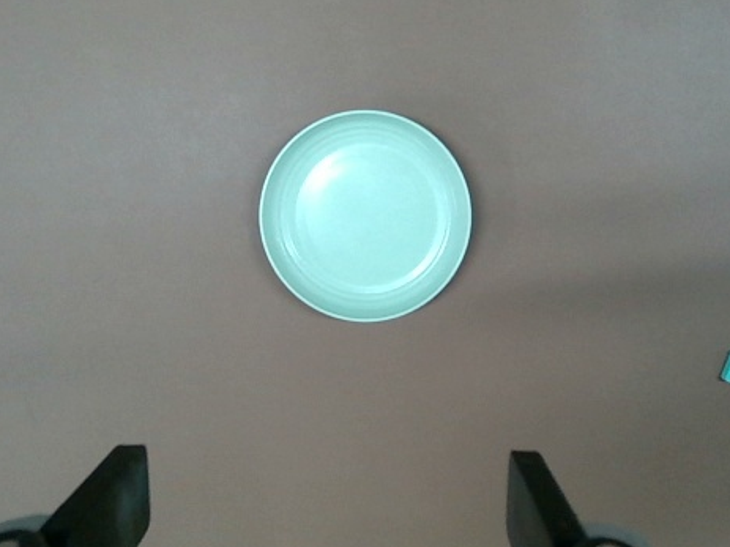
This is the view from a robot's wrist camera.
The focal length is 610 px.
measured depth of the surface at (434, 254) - 59.4 centimeters
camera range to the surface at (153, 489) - 66.4 centimeters
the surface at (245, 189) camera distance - 60.0 centimeters
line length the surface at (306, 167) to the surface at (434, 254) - 14.9 centimeters
